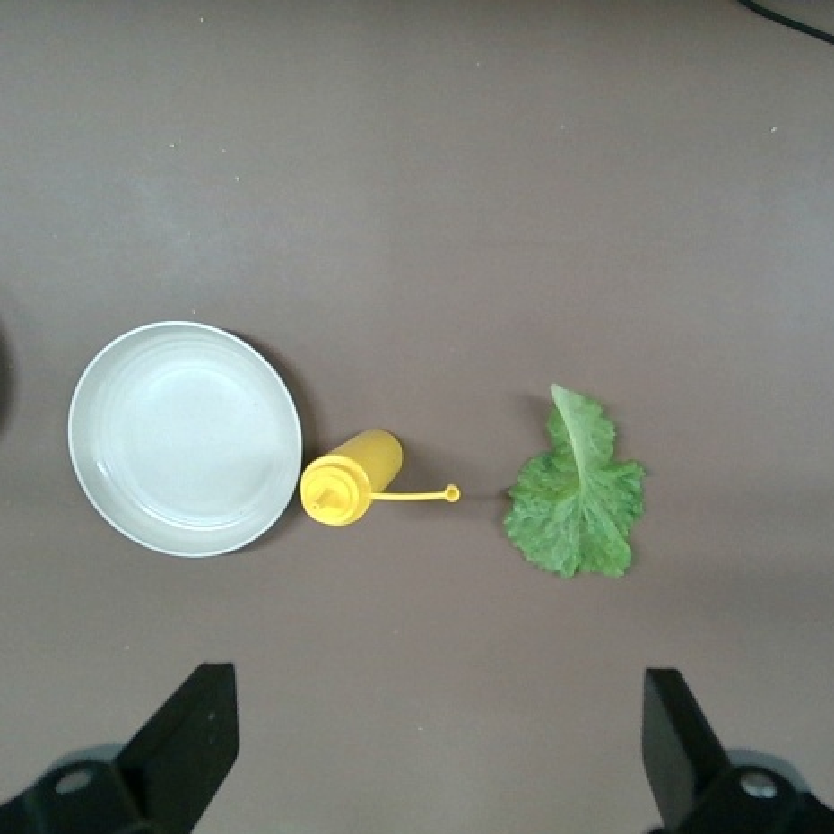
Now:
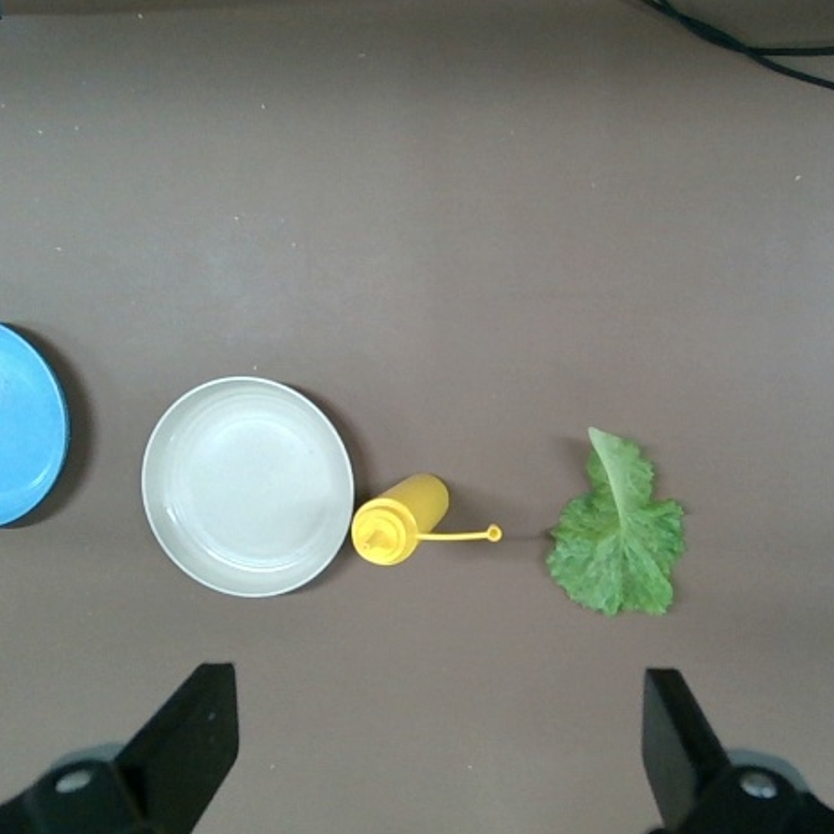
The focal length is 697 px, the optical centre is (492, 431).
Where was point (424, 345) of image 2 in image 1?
[378, 293]
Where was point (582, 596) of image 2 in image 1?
[538, 557]
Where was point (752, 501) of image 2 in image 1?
[713, 463]
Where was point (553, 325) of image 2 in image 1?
[516, 276]
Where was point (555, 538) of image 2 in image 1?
[512, 499]
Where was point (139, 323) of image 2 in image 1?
[62, 259]
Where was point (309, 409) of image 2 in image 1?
[254, 359]
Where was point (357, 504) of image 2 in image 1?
[306, 461]
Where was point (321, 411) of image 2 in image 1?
[267, 361]
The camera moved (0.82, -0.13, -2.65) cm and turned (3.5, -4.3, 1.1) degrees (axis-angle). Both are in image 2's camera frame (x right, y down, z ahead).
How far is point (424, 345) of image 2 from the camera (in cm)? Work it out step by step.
Same point in image 1: (378, 293)
Lens distortion: small
With the camera's turn undone = (378, 293) rotated by (-3.5, 4.3, -1.1) degrees = (430, 340)
Parallax in x = 430 - 424 = 6 px, too small to triangulate
Depth by eye ~ 61.3 cm
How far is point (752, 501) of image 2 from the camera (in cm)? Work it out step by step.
Same point in image 1: (713, 463)
Lens distortion: small
With the camera's turn undone = (713, 463) rotated by (-3.5, 4.3, -1.1) degrees = (774, 502)
Parallax in x = 774 - 752 = 22 px
Pixels from centre = 774 - 492 = 282 px
Depth = (focal length * move right - pixels from centre * move ahead) / parallax = (697 * 0.82 - 282 * (-2.65)) / 22 = (571.54 - (-747.3)) / 22 = 1318.84 / 22 = 59.9 cm
